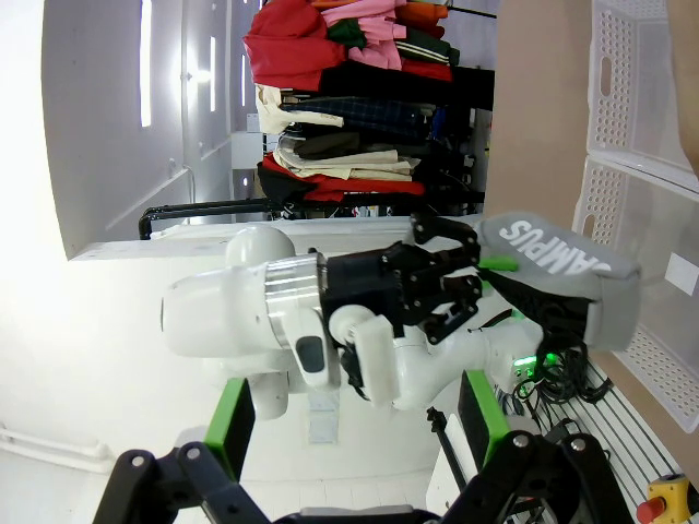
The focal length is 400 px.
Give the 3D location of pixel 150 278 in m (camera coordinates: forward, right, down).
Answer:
(1.810, -1.005, 0.052)

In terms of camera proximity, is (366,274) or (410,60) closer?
(366,274)

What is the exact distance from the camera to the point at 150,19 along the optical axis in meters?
2.526

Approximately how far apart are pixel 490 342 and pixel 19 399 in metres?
3.080

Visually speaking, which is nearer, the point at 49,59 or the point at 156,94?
the point at 49,59

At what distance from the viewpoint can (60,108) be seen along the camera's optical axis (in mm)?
1571

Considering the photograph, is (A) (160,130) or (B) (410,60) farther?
(A) (160,130)

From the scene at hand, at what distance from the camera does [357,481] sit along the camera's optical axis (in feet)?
8.120

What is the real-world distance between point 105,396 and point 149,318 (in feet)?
2.503

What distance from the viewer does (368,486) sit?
244.9 centimetres

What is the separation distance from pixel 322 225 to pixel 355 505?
1.820 metres

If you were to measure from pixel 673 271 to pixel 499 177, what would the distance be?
0.503 m

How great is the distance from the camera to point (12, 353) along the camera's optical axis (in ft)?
6.203

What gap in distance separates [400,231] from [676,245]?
171.8cm

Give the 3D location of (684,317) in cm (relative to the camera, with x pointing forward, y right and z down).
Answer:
(34.7, 39.3, 5.7)

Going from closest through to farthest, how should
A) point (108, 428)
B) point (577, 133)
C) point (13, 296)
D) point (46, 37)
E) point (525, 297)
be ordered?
1. point (525, 297)
2. point (577, 133)
3. point (46, 37)
4. point (13, 296)
5. point (108, 428)

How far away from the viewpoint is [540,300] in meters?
0.273

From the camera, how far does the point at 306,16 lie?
1463mm

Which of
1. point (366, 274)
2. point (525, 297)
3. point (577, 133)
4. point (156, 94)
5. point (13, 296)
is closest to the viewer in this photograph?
point (525, 297)

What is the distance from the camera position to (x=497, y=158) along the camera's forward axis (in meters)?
0.818

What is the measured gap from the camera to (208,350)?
361 millimetres

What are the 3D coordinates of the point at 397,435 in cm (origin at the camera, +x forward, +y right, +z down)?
(234.4, 28.8, 105.1)

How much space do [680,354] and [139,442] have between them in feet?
9.404
